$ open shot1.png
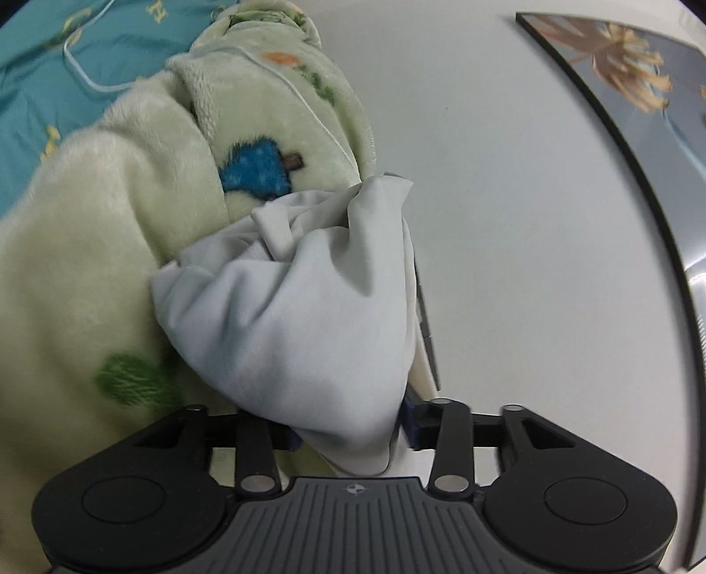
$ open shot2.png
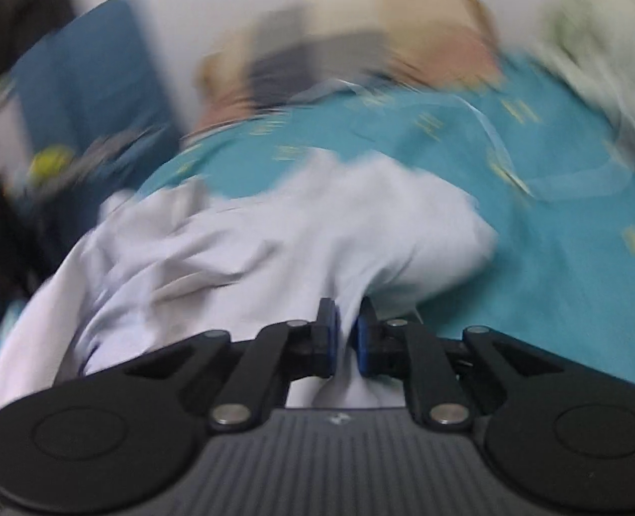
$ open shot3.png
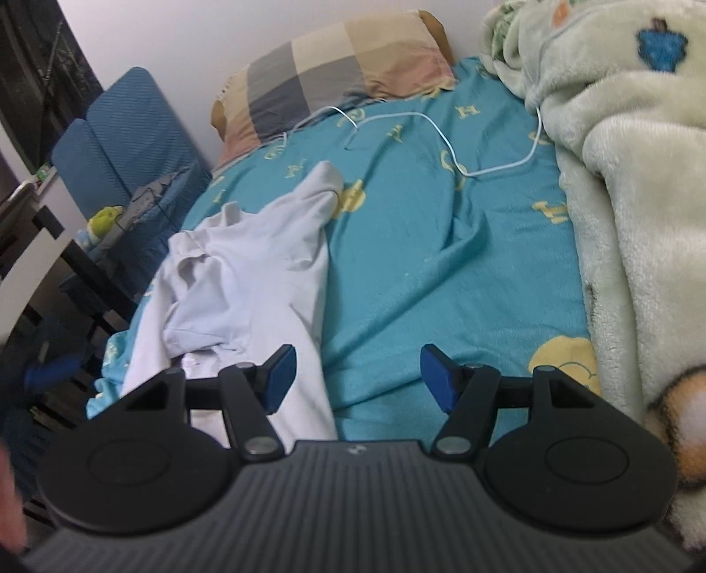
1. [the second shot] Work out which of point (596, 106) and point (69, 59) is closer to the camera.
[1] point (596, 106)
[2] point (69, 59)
1
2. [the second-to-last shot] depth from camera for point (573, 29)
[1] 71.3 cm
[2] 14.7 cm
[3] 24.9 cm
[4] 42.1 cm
4
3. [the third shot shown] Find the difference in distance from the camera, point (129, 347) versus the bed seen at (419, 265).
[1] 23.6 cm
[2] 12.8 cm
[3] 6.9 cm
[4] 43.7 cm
2
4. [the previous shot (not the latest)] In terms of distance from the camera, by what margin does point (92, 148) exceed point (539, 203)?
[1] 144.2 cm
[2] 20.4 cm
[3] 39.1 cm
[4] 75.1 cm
4
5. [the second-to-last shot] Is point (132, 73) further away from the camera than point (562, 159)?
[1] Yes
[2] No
1
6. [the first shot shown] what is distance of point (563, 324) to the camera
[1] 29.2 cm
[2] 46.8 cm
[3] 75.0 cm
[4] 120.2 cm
2
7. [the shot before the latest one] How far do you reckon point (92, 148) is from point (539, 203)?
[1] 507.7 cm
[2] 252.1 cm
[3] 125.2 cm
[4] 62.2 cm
3
